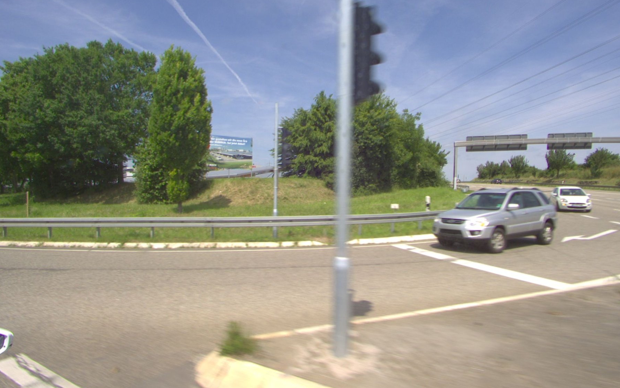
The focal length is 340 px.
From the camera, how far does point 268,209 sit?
17.9 meters

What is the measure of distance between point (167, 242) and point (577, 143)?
50934 mm

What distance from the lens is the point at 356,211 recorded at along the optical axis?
18.3 m

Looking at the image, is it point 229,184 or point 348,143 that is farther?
point 229,184

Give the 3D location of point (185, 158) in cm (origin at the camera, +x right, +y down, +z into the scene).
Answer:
(-599, -163, 1644)

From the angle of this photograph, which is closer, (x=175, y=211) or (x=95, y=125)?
(x=175, y=211)

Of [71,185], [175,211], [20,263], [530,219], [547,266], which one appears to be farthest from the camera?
[71,185]

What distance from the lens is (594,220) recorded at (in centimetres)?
1674

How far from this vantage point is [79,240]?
37.3ft

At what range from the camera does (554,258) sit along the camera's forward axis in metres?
8.23

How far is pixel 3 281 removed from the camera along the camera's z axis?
657 centimetres

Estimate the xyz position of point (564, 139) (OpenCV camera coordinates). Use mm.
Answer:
(32184, -6608, 42749)

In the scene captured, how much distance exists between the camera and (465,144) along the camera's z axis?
150ft

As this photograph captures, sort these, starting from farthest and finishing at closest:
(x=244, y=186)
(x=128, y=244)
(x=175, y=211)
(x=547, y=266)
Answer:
(x=244, y=186)
(x=175, y=211)
(x=128, y=244)
(x=547, y=266)

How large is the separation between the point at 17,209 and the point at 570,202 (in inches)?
1419

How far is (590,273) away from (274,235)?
822cm

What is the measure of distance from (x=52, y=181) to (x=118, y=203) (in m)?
13.9

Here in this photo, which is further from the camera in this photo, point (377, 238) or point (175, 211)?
point (175, 211)

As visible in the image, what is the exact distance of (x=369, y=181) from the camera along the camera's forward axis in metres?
29.8

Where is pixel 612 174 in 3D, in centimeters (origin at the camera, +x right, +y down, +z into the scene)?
(5394, -328, 6001)

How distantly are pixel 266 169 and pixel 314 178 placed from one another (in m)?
21.7

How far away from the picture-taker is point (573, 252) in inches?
362

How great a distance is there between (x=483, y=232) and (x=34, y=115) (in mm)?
29838
